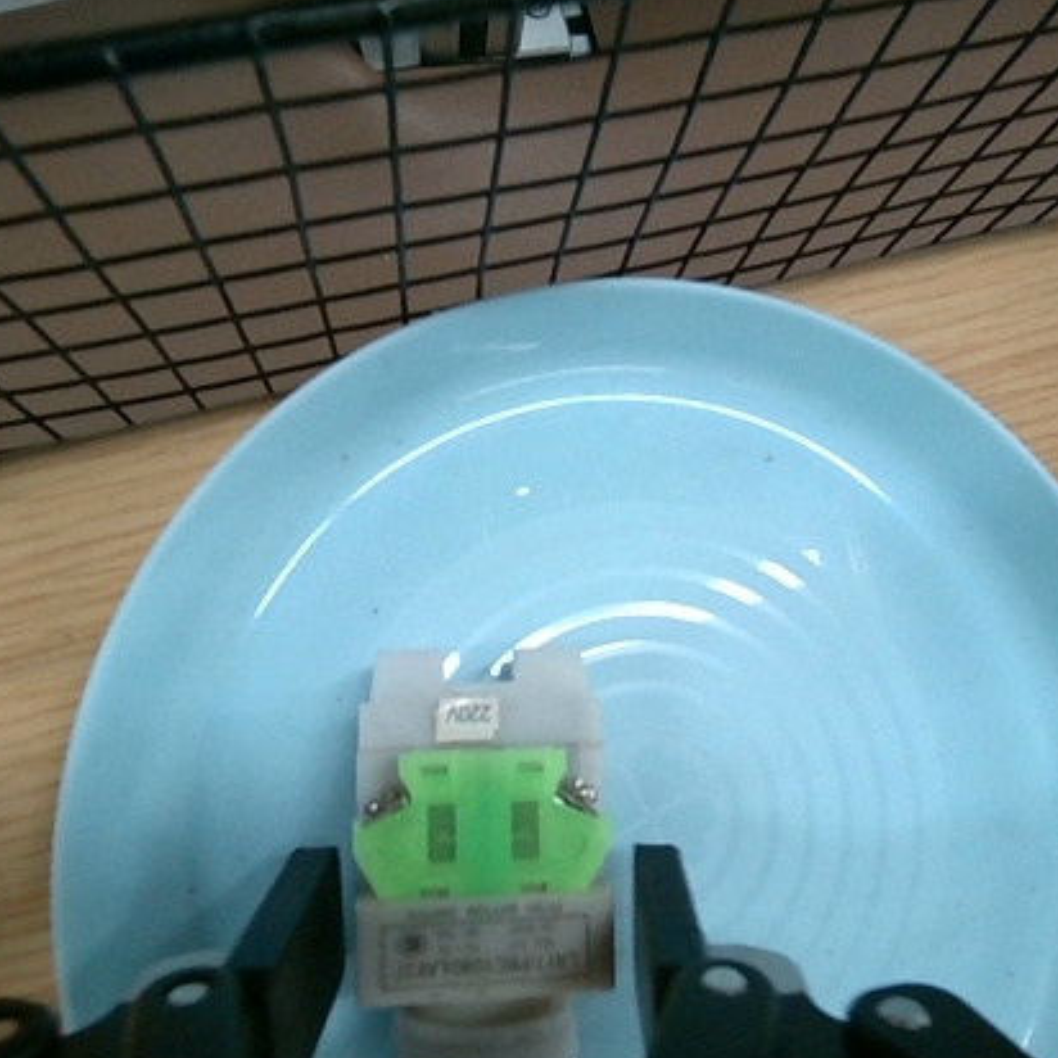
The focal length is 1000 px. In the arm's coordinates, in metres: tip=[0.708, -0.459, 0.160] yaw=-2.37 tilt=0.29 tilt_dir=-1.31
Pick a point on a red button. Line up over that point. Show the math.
Red button: at (484, 835)
Going straight down, the gripper lands at: (487, 901)
Gap right in the image ≈ -0.002 m
Gap up in the image ≈ 0.015 m
Image right, in the arm's axes = (cos(yaw), sin(yaw)) = (cos(-2.37), sin(-2.37)) = (-0.717, -0.697)
Image up, in the arm's axes = (-sin(yaw), cos(yaw)) = (0.697, -0.717)
Move = gap right × image right + gap up × image up = -0.002 × (-0.717, -0.697) + 0.015 × (0.697, -0.717) = (0.012, -0.009) m
Target = tip + move = (0.708, -0.459) + (0.012, -0.009) = (0.720, -0.468) m
Distance to move = √(0.012² + (-0.009)²) = 0.015 m
Lined up to begin with (within 0.02 m)? 0.015 < 0.02, so yes
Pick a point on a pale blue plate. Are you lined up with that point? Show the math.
Pale blue plate: at (874, 668)
Going straight down, the gripper lands at: (487, 901)
Gap right in the image ≈ 0.072 m
Gap up in the image ≈ 0.037 m
Image right, in the arm's axes = (cos(yaw), sin(yaw)) = (cos(-2.37), sin(-2.37)) = (-0.717, -0.697)
Image up, in the arm's axes = (-sin(yaw), cos(yaw)) = (0.697, -0.717)
Move = gap right × image right + gap up × image up = 0.072 × (-0.717, -0.697) + 0.037 × (0.697, -0.717) = (-0.026, -0.077) m
Target = tip + move = (0.708, -0.459) + (-0.026, -0.077) = (0.682, -0.536) m
Distance to move = √((-0.026)² + (-0.077)²) = 0.081 m
Lined up (within 0.02 m)? 0.081 ≥ 0.02, so no
